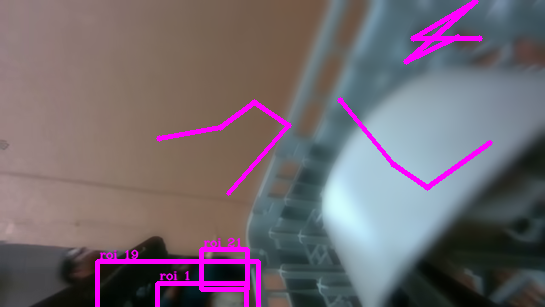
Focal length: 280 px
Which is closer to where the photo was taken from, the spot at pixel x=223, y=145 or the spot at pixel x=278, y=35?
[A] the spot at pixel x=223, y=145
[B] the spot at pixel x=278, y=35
[B]
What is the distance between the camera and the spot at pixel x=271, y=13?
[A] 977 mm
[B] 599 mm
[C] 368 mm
[C]
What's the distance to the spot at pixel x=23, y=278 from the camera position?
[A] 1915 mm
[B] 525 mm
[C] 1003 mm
[A]
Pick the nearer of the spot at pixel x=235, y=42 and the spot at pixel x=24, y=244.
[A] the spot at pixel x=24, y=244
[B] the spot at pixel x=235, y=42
[B]
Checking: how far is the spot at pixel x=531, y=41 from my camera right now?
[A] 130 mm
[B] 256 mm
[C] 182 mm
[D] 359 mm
[C]
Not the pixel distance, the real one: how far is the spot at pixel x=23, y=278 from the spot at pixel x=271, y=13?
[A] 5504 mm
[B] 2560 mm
[B]
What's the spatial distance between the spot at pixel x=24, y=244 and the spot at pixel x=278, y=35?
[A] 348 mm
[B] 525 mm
[B]
